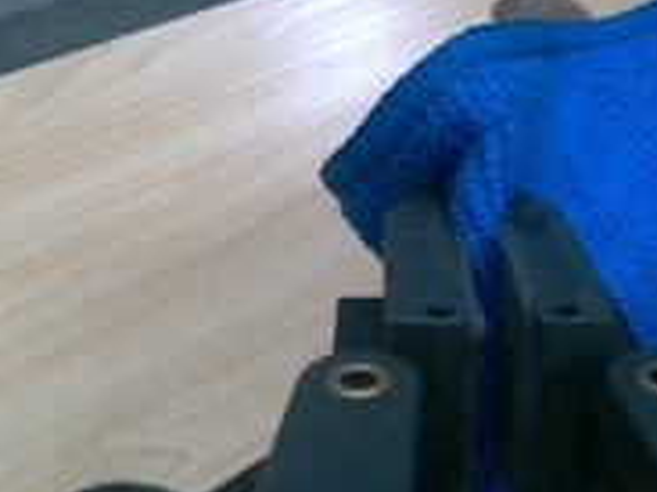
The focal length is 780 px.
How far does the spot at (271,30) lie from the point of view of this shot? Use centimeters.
34.8
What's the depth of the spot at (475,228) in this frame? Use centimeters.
9.5
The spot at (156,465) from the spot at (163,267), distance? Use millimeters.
69
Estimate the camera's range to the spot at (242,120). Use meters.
0.311
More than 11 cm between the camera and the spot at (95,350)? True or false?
True
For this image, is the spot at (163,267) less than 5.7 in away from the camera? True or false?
False
